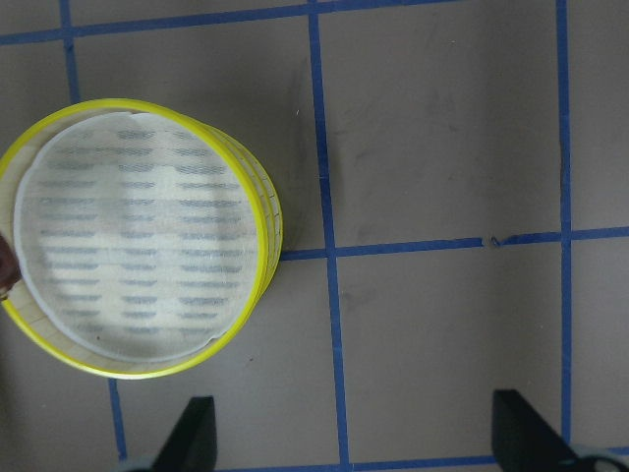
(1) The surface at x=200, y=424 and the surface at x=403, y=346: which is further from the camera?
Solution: the surface at x=403, y=346
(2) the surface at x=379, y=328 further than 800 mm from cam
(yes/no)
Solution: no
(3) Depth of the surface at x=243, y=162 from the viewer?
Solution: about 355 mm
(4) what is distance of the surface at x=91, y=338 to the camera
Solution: about 389 mm
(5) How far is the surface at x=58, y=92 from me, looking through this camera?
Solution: about 453 mm
